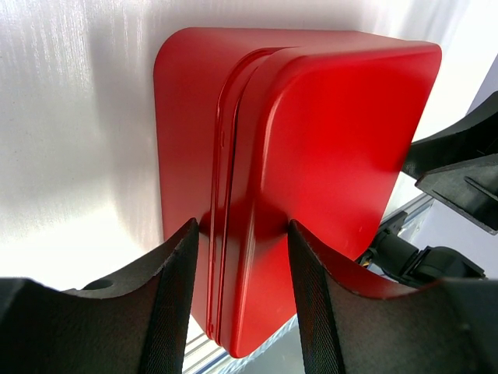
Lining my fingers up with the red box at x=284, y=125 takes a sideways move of 1.6 centimeters right.
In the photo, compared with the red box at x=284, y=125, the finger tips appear lower.
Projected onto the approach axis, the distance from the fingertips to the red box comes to 0.6 centimeters.
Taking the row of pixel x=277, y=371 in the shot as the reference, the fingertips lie above it.
